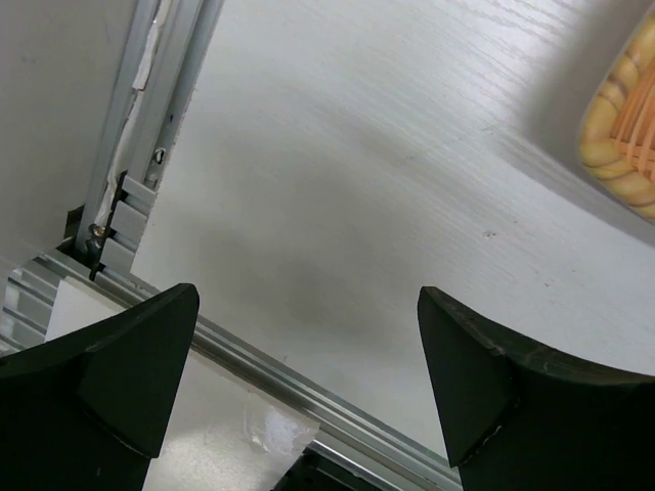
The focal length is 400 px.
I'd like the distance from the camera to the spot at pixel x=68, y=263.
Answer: Its depth is about 276 millimetres.
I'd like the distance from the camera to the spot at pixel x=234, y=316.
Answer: Its depth is about 239 millimetres.
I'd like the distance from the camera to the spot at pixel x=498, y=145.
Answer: Its depth is about 170 millimetres.
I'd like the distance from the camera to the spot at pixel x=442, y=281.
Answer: Its depth is about 201 millimetres.
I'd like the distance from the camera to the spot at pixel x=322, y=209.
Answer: Its depth is about 200 millimetres.
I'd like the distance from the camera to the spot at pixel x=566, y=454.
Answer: Its depth is about 63 millimetres.
